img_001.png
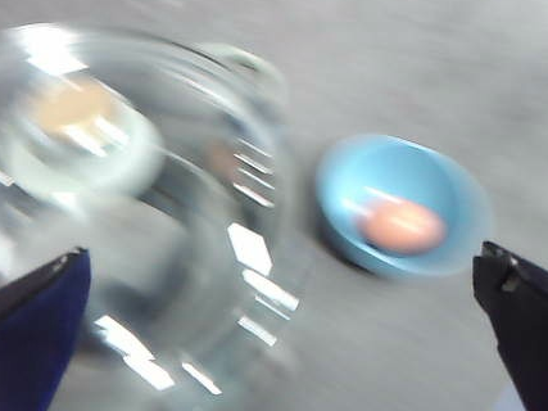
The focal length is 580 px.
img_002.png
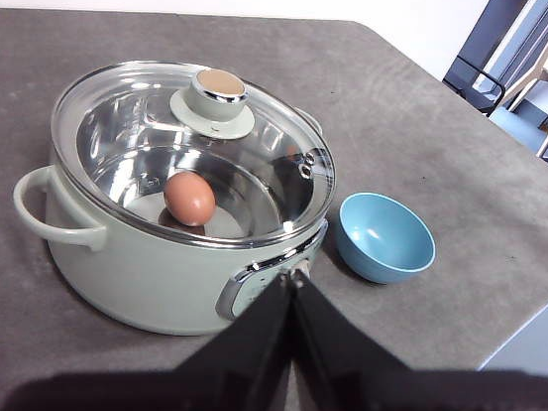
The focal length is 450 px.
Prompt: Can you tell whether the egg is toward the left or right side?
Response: left

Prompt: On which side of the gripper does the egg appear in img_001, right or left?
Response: right

